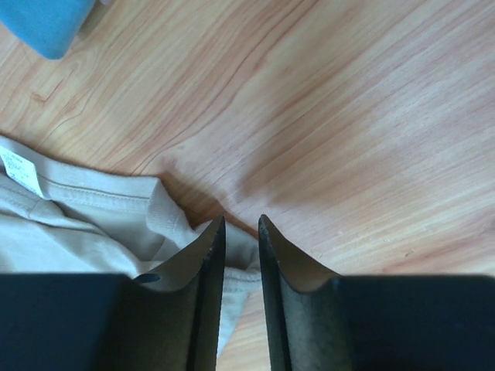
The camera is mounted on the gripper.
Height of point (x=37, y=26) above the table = 26 millimetres
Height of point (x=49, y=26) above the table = 25 millimetres
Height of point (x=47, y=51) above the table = 23 millimetres
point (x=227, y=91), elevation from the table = 0 millimetres
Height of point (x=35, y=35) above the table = 26 millimetres
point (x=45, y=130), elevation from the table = 0 millimetres
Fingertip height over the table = 15 millimetres
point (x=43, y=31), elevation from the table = 25 millimetres
